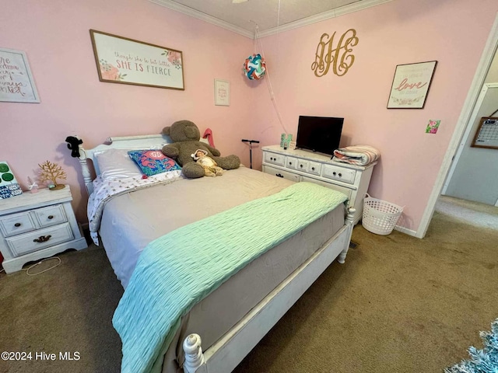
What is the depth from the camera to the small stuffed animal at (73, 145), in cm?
194.1
